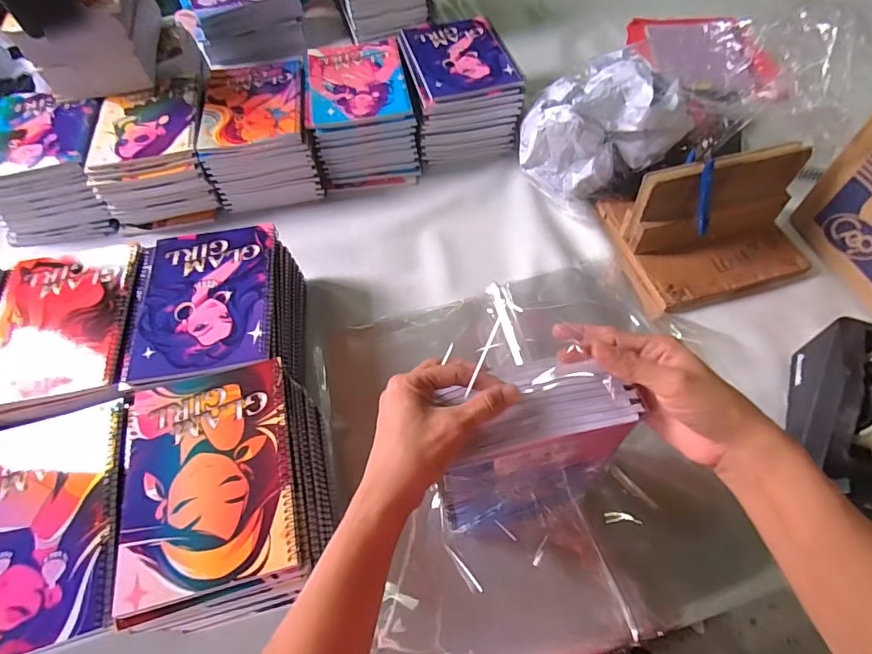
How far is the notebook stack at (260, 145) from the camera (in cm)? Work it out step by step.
Edge pixels: (241, 67), (267, 208)
Actual size: about 23.4 cm
Size in the image = sqrt((267 - 241)^2 + (208 - 67)^2) = 143 px
Focal length: about 460 px
Distance from the camera = focal length * actual size / size in the image = 460 * 23.4 / 143 = 75.3 cm
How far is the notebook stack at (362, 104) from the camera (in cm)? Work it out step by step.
Edge pixels: (362, 43), (362, 188)
Actual size: about 24.2 cm
Size in the image = 188 - 43 = 145 px
Distance from the camera = focal length * actual size / size in the image = 460 * 24.2 / 145 = 76.8 cm
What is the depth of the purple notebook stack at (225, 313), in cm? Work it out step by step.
Edge pixels: (132, 313), (305, 312)
Actual size: about 21.4 cm
Size in the image = sqrt((305 - 132)^2 + (313 - 312)^2) = 173 px
Distance from the camera = focal length * actual size / size in the image = 460 * 21.4 / 173 = 56.9 cm
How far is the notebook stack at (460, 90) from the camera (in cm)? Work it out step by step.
Edge pixels: (451, 21), (479, 160)
Actual size: about 24.0 cm
Size in the image = sqrt((479 - 451)^2 + (160 - 21)^2) = 142 px
Distance from the camera = focal length * actual size / size in the image = 460 * 24.0 / 142 = 77.7 cm
